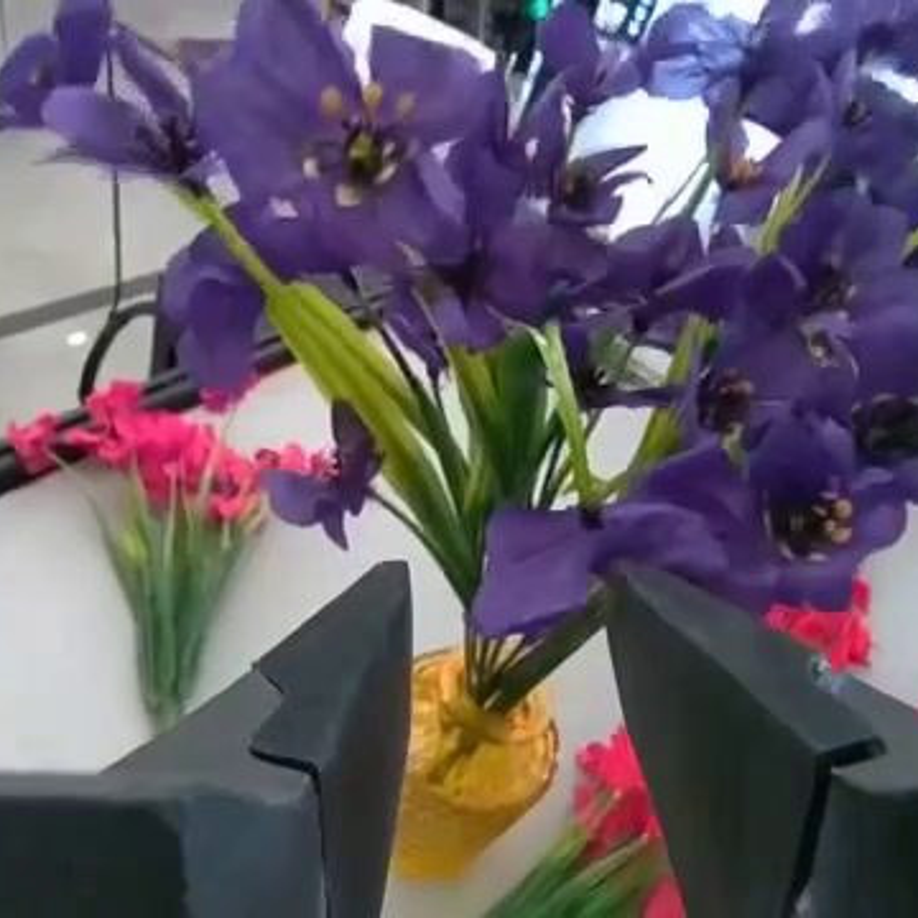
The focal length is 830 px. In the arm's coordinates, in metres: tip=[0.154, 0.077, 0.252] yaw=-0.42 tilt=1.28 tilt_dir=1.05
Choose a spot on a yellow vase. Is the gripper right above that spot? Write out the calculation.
Yellow vase: pixel (483, 761)
Spot straight below the gripper: below the image
Error right in the image ≈ 0.067 m
Error up in the image ≈ 0.100 m
Image right, in the arm's axes = (cos(yaw), sin(yaw)) = (cos(-0.42), sin(-0.42)) = (0.913, -0.408)
Image up, in the arm's axes = (-sin(yaw), cos(yaw)) = (0.408, 0.913)
Move = error right × image right + error up × image up = 0.067 × (0.913, -0.408) + 0.100 × (0.408, 0.913) = (0.102, 0.064) m
New position = tip + move = (0.154, 0.077) + (0.102, 0.064) = (0.256, 0.141) m
Length of the move = √(0.102² + 0.064²) = 0.120 m
Lined up (within 0.02 m)? 0.120 ≥ 0.02, so no
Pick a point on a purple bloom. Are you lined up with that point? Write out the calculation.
Purple bloom: pixel (317, 498)
Spot straight below the gripper: below the image
Error right in the image ≈ -0.023 m
Error up in the image ≈ 0.057 m
Image right, in the arm's axes = (cos(yaw), sin(yaw)) = (cos(-0.42), sin(-0.42)) = (0.913, -0.408)
Image up, in the arm's axes = (-sin(yaw), cos(yaw)) = (0.408, 0.913)
Move = error right × image right + error up × image up = -0.023 × (0.913, -0.408) + 0.057 × (0.408, 0.913) = (0.002, 0.061) m
New position = tip + move = (0.154, 0.077) + (0.002, 0.061) = (0.156, 0.138) m
Length of the move = √(0.002² + 0.061²) = 0.061 m
Lined up (within 0.02 m)? 0.061 ≥ 0.02, so no
